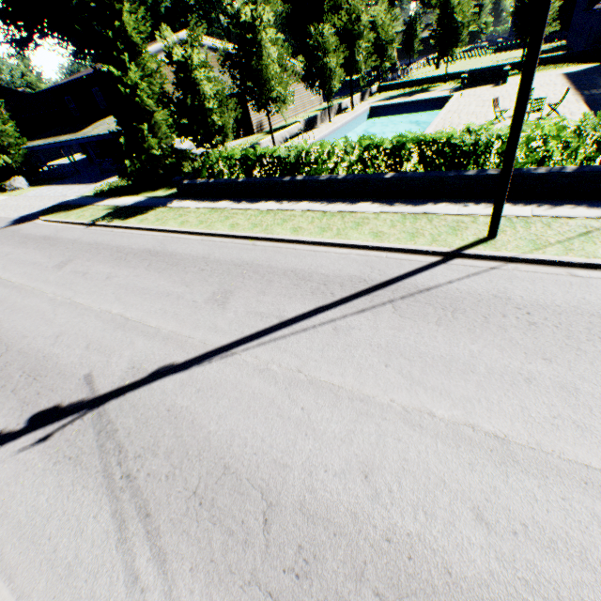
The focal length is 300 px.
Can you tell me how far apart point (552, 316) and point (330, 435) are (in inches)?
174

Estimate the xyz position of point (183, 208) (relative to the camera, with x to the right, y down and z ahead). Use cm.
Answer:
(-537, -420, 1380)

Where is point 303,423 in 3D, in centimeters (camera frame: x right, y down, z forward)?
(5, 186, 453)

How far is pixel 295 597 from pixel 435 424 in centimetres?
257

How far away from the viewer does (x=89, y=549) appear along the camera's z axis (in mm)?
3746

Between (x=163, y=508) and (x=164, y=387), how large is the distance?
2126 mm

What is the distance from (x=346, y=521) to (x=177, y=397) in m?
3.42

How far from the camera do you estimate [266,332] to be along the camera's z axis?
20.6 ft

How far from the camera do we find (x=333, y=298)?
680 cm

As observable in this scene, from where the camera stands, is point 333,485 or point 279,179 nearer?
point 333,485

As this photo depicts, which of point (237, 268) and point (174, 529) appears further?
point (237, 268)

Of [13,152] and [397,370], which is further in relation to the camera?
[13,152]

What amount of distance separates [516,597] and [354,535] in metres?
1.52

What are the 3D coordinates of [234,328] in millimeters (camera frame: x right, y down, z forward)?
(-1452, 608, 6590)

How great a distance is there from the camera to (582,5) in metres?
35.1

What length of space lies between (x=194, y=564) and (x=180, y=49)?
1598 centimetres

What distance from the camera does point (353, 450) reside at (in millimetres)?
4098

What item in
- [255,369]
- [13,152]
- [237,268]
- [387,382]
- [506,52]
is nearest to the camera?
[387,382]

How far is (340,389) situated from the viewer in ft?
16.0

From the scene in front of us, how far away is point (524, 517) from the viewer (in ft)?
10.6

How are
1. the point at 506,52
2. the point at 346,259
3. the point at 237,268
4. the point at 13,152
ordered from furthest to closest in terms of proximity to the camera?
the point at 506,52
the point at 13,152
the point at 237,268
the point at 346,259

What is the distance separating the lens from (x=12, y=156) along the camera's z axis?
2909 cm

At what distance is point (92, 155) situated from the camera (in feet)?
85.3
